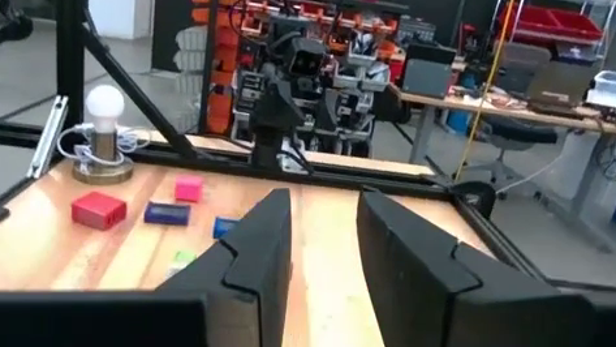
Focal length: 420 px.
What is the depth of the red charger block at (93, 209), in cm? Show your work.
True size ≈ 6.7 cm
Endpoints: (74, 203), (123, 219)
Size in the image = √((123 − 74)² + (219 − 203)²) = 52 px
Depth = focal length × true size ÷ size in the image = 420 × 6.7 ÷ 52 = 54.1 cm
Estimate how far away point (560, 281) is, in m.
2.20
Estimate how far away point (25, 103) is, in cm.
320.3
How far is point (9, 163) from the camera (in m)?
2.45
